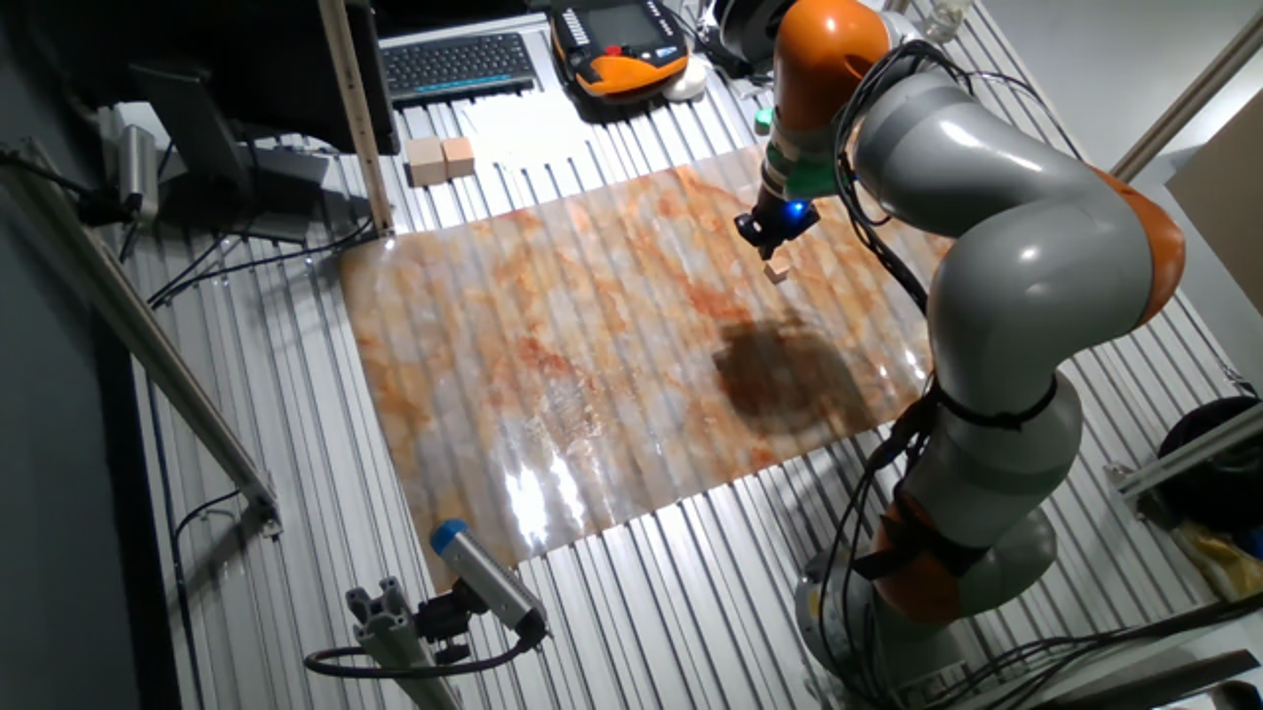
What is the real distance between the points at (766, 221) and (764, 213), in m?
0.020
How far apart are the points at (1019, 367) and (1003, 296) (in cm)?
7.2
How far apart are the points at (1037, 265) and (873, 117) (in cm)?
25.9
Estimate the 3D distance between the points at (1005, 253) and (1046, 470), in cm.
24.4
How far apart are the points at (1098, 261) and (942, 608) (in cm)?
41.9
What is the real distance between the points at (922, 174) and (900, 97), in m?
0.089
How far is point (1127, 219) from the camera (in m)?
0.730
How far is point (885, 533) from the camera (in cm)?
96.9
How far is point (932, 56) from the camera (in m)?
0.980
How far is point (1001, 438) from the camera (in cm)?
82.3
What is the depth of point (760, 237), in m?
1.299
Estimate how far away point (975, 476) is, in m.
0.870
